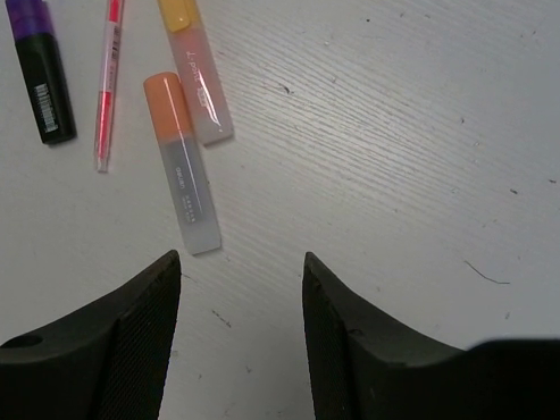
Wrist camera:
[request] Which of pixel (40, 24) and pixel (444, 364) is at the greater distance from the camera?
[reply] pixel (40, 24)
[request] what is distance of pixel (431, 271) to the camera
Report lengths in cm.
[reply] 27.3 cm
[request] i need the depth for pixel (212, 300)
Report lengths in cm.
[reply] 29.0 cm
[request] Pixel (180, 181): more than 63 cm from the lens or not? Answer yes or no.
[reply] no
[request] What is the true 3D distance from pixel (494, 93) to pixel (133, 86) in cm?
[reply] 23.1 cm
